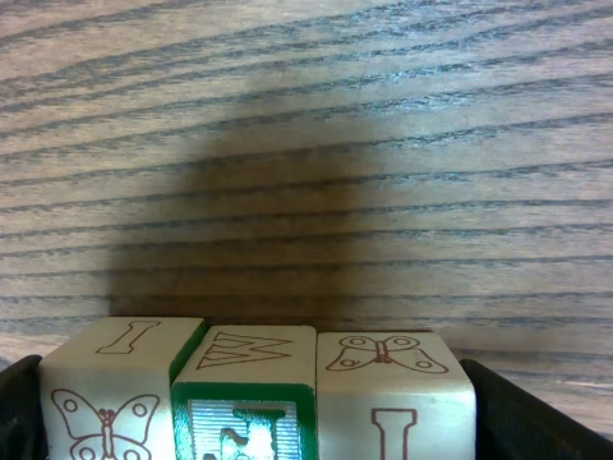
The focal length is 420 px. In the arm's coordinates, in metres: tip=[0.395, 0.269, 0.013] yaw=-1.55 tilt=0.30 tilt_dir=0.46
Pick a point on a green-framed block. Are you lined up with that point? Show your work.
Green-framed block: at (243, 391)
Where the gripper would land: (262, 380)
Gap right in the picture ~ -0.001 m
Gap up in the picture ~ 0.008 m, ignoring height (the point only appears below the landing spot because of the viewpoint)
Picture right, in the arm's axes = (cos(yaw), sin(yaw)) = (cos(-1.55), sin(-1.55)) = (0.021, -1.000)
Picture up, in the arm's axes = (-sin(yaw), cos(yaw)) = (1.000, 0.021)
Move = gap right * picture right + gap up * picture up = -0.001 * (0.021, -1.000) + 0.008 * (1.000, 0.021) = (0.008, 0.001) m
Goal = tip + move = (0.395, 0.269) + (0.008, 0.001) = (0.403, 0.270) m
Distance to move = sqrt(0.008**2 + 0.001**2) = 0.008 m
Lined up (within 0.02 m)? 0.008 < 0.02, so yes
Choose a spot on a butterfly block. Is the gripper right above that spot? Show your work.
Butterfly block: at (396, 390)
Where the gripper would land: (262, 380)
Gap right in the picture ~ 0.026 m
Gap up in the picture ~ 0.009 m, ignoring height (the point only appears below the landing spot because of the viewpoint)
Picture right, in the arm's axes = (cos(yaw), sin(yaw)) = (cos(-1.55), sin(-1.55)) = (0.021, -1.000)
Picture up, in the arm's axes = (-sin(yaw), cos(yaw)) = (1.000, 0.021)
Move = gap right * picture right + gap up * picture up = 0.026 * (0.021, -1.000) + 0.009 * (1.000, 0.021) = (0.010, -0.026) m
Goal = tip + move = (0.395, 0.269) + (0.010, -0.026) = (0.405, 0.243) m
Distance to move = sqrt(0.010**2 + (-0.026)**2) = 0.028 m
Lined up (within 0.02 m)? 0.028 >= 0.02, so no
